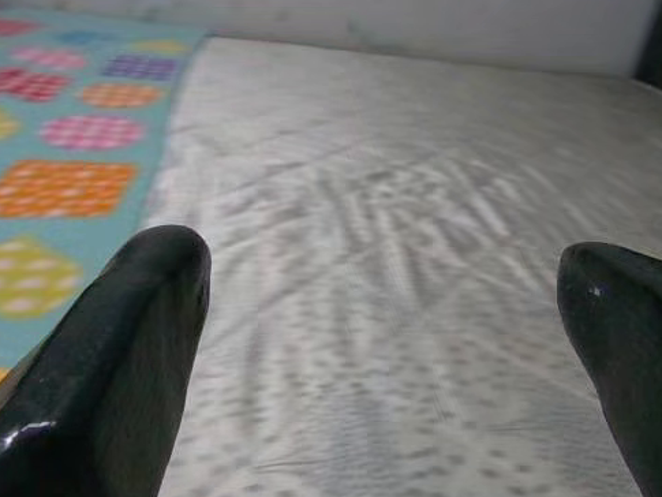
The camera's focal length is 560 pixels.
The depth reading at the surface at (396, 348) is 43.2 cm.
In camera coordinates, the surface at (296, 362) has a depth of 40.8 cm.
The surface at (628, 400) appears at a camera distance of 8.0 cm.
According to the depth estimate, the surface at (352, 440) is 35.3 cm from the camera.
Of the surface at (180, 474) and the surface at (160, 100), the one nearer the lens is the surface at (180, 474).
